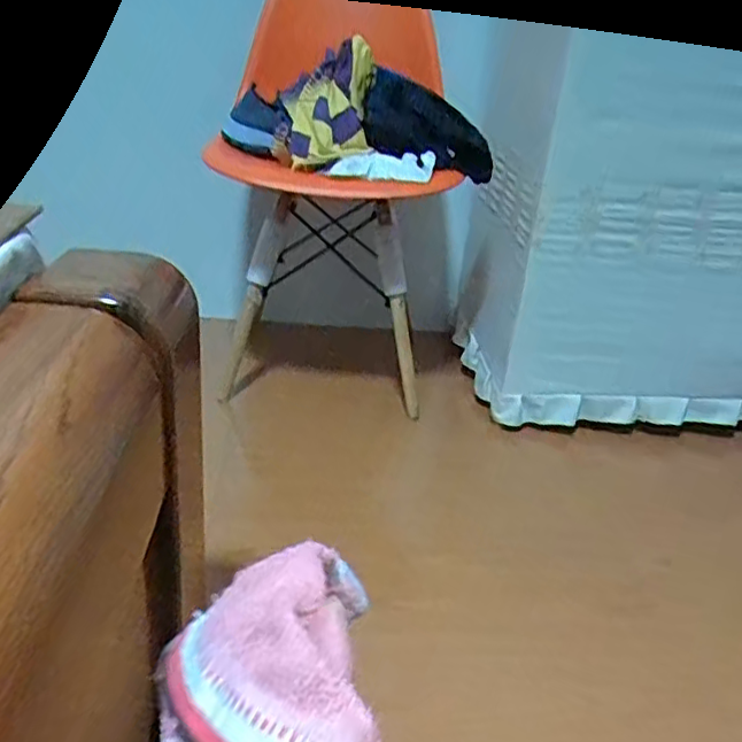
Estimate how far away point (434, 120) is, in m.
1.22
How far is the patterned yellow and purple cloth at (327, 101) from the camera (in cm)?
123.8
